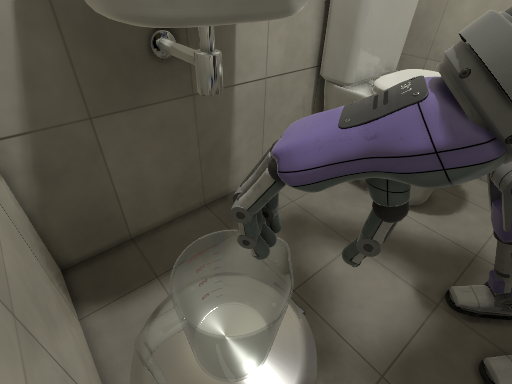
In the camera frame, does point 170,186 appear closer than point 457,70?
No

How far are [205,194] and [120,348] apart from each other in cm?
58.7

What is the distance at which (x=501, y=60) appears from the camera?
0.328ft

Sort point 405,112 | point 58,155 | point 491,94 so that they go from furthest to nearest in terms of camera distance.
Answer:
point 58,155, point 405,112, point 491,94

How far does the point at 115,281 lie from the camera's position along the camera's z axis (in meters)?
0.888

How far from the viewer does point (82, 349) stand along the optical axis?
0.641 metres

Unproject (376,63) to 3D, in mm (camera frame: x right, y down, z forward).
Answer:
(478, -509, 1151)

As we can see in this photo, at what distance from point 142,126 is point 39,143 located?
0.828 ft

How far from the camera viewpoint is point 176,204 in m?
1.082

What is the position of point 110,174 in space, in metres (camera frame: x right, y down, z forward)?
(-0.430, -0.052, 0.858)

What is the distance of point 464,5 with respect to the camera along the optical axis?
1187 millimetres

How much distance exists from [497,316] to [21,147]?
131.9 cm

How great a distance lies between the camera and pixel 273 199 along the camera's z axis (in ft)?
0.750

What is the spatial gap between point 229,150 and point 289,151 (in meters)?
0.982

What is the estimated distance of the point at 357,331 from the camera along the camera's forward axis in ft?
2.580

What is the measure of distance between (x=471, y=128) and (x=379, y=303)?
0.868 metres

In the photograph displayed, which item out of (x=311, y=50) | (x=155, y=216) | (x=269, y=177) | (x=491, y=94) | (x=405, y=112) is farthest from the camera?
(x=311, y=50)

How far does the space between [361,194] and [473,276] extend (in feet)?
1.588

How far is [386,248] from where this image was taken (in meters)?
1.024

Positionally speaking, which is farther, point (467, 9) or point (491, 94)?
point (467, 9)

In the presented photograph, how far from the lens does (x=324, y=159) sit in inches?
5.66

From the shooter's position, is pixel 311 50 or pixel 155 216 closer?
pixel 155 216

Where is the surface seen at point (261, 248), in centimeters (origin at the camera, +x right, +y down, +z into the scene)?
(0.4, 4.2, 21.5)
